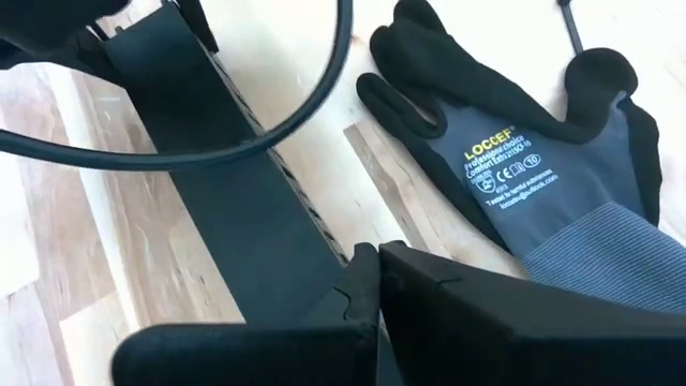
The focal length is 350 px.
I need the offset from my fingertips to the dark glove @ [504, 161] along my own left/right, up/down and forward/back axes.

right by 7.9 cm, up by 0.6 cm, forward by 9.4 cm

